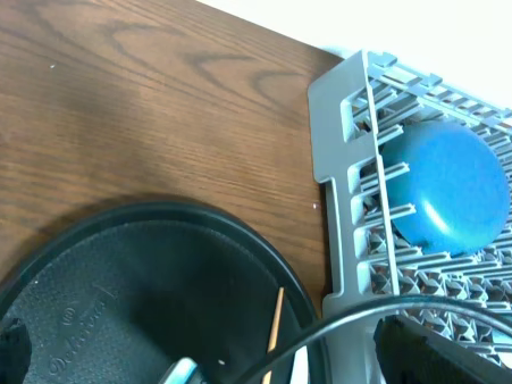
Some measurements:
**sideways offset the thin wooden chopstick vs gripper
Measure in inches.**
3.5 inches to the right

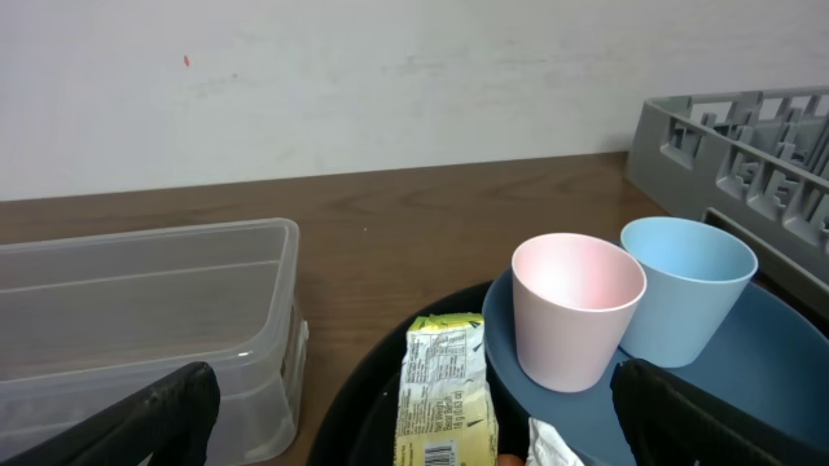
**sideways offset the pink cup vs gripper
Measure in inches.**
4.3 inches to the right

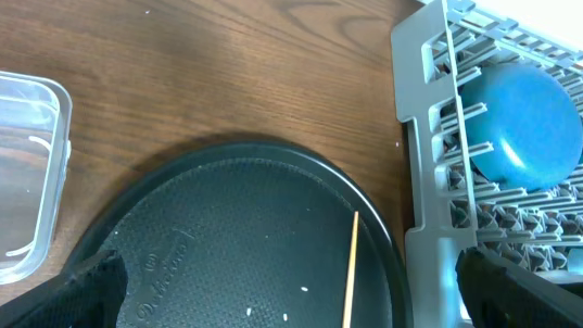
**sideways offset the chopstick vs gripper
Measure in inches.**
2.9 inches to the right

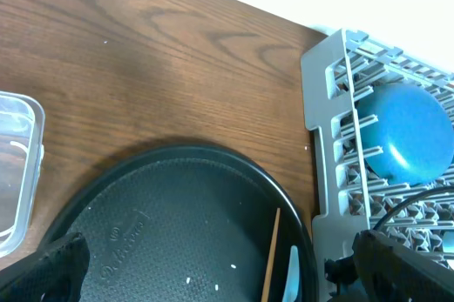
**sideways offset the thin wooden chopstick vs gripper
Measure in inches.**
3.2 inches to the right

